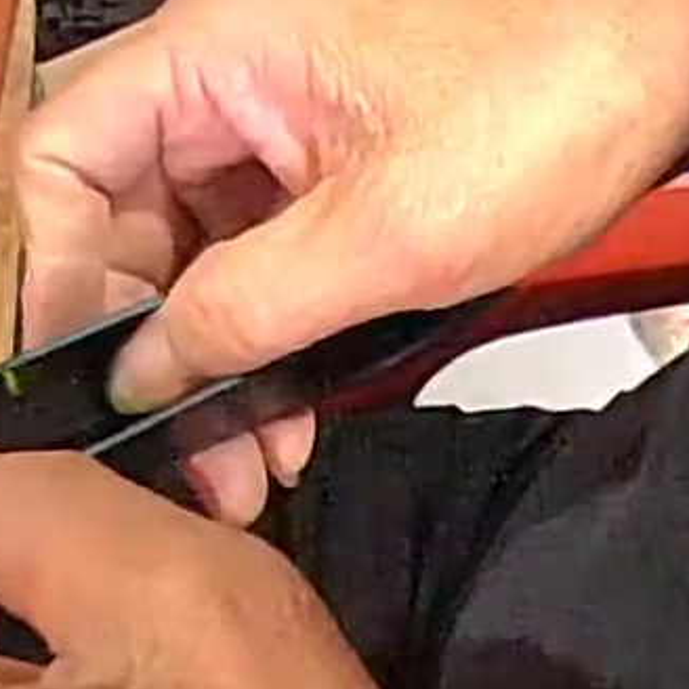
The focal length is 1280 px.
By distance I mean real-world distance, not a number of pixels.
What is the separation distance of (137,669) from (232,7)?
12.2cm

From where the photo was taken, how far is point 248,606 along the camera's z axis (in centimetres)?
14.4

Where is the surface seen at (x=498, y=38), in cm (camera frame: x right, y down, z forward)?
(2.5, -5.1, 22.2)

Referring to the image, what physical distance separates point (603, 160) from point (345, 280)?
4.7cm

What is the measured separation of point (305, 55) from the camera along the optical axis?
0.217 m

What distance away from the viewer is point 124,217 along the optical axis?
24.2cm

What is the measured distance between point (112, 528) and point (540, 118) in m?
0.104

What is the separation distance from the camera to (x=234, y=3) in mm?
219

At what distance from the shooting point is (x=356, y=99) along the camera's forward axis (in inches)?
8.52

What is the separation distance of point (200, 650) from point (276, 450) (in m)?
0.112

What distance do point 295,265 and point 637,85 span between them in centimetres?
6.5

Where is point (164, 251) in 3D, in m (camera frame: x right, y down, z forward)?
(-0.035, -0.018, 0.244)

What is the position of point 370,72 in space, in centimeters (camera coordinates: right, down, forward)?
(0.4, -4.5, 21.6)

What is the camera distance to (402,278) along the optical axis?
21.2 cm

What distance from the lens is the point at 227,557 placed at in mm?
151

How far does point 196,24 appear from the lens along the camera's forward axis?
0.216 metres

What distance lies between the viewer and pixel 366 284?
0.694ft
